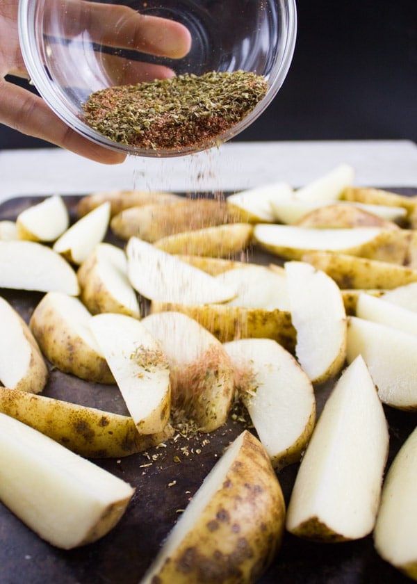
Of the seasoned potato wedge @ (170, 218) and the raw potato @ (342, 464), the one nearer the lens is the raw potato.
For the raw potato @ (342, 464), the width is 1.3in.
